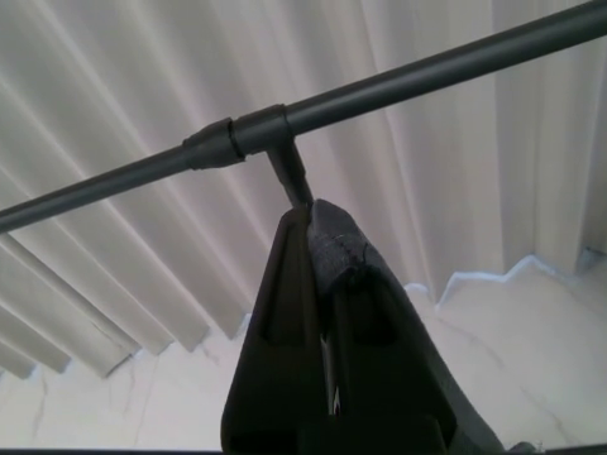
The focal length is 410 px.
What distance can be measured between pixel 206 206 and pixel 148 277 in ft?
1.295

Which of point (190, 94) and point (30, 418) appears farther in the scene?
point (30, 418)

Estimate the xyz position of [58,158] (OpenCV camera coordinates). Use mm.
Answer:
(-661, -186, 1059)

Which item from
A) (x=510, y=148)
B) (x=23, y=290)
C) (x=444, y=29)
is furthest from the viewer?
(x=23, y=290)

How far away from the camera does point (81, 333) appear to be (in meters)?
1.555

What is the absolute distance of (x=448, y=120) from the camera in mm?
1048

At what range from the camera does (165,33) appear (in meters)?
0.826

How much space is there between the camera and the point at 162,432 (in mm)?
1414

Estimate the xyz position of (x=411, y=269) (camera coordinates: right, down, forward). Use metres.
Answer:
(0.368, 0.147, 1.434)

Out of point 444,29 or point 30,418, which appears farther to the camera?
point 30,418

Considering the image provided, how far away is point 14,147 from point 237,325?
981mm

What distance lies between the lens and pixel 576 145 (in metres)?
1.049

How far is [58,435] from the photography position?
5.059 ft

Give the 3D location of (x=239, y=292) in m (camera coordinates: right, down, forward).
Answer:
(-0.239, 0.244, 1.512)

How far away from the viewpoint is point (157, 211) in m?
1.233

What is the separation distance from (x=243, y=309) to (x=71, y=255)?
0.649 metres

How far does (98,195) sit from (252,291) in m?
1.181

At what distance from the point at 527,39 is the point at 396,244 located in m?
1.141

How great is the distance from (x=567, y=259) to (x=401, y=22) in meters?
0.920

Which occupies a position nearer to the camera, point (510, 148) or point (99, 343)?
point (510, 148)

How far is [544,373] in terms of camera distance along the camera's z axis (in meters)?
1.187

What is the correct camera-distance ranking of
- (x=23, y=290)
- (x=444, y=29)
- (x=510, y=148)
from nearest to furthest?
(x=444, y=29), (x=510, y=148), (x=23, y=290)

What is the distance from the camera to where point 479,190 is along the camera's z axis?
3.912 feet
